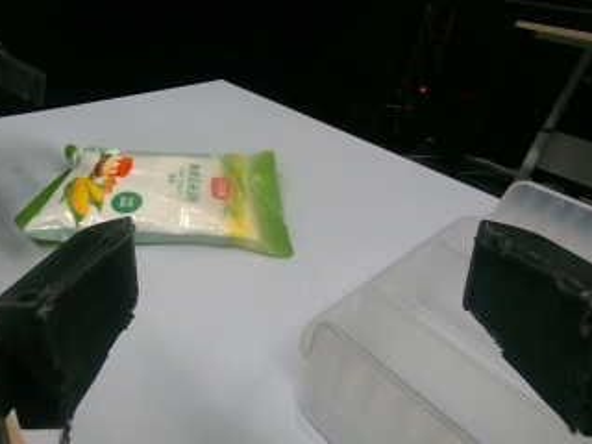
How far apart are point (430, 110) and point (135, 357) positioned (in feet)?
6.953

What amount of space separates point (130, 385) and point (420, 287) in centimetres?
21.3

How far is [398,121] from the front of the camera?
199.2 centimetres

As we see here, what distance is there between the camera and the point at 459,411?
0.731 feet

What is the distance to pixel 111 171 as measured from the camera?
0.359 m

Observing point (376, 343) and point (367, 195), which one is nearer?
point (376, 343)

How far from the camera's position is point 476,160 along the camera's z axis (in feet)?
7.244

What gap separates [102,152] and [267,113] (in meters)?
0.300

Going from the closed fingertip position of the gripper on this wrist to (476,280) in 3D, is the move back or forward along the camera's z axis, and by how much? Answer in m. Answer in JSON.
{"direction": "back", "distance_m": 0.020}

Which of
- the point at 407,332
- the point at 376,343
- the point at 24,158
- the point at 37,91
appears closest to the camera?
the point at 407,332

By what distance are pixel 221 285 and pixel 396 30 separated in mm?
1567

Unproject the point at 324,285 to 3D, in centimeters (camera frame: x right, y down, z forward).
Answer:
(2.2, 5.1, 32.7)

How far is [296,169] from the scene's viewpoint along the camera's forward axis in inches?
19.25

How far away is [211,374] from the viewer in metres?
0.245

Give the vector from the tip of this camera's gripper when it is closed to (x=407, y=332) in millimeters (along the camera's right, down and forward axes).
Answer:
(63, 55, 119)

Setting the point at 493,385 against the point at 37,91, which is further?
the point at 37,91

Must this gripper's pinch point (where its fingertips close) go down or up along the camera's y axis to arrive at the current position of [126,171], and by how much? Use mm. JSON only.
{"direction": "up", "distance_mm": 54}

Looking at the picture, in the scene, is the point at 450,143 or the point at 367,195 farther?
the point at 450,143

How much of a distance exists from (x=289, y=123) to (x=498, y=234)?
545 millimetres

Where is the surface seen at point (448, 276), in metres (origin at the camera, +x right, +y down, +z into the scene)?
(0.106, 0.038, 0.293)

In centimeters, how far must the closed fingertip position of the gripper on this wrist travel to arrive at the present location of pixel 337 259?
24.7

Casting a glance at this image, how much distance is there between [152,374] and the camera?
237 mm

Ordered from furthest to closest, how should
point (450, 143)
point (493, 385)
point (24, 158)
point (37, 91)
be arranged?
point (450, 143) > point (24, 158) > point (37, 91) > point (493, 385)

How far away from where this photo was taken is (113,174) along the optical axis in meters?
0.356

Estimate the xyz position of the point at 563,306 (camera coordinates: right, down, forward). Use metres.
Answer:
(0.044, 0.014, 0.071)

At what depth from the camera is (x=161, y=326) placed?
268 millimetres

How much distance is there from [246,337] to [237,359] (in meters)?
0.019
